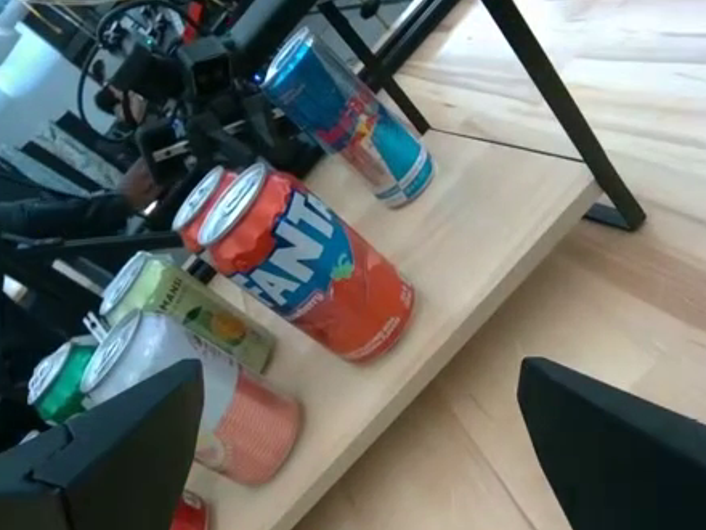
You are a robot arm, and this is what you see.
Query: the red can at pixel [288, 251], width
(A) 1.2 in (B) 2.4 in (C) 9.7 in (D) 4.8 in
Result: B
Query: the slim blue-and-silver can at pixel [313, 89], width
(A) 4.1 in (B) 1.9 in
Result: B
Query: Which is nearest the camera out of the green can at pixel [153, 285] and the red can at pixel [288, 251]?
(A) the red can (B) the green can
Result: A
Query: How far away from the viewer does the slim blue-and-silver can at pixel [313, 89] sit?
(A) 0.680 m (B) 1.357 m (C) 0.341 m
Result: C
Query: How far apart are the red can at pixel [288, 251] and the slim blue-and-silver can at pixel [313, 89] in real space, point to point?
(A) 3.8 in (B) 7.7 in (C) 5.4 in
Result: C
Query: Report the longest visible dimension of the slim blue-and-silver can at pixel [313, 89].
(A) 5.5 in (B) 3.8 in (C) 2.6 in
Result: A
